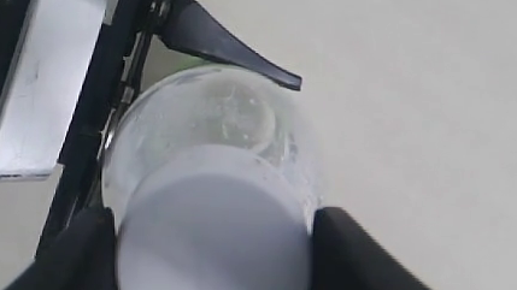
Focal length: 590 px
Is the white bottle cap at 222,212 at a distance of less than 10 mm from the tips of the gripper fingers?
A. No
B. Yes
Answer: A.
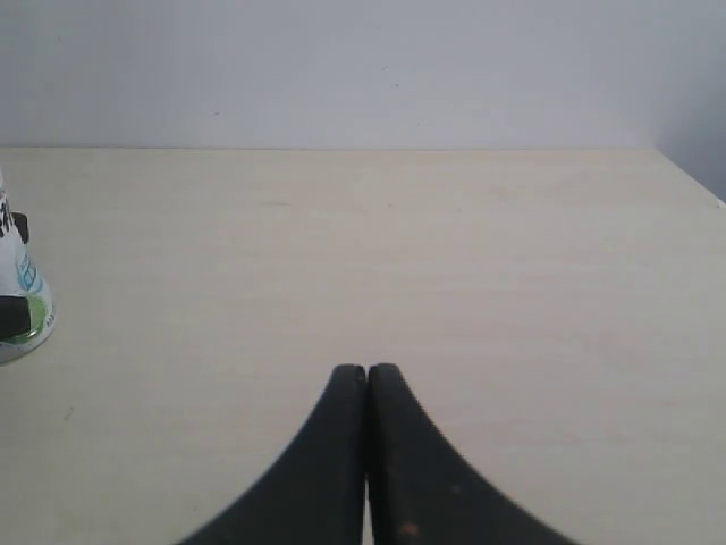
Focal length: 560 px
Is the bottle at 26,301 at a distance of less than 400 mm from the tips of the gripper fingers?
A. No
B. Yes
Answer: B.
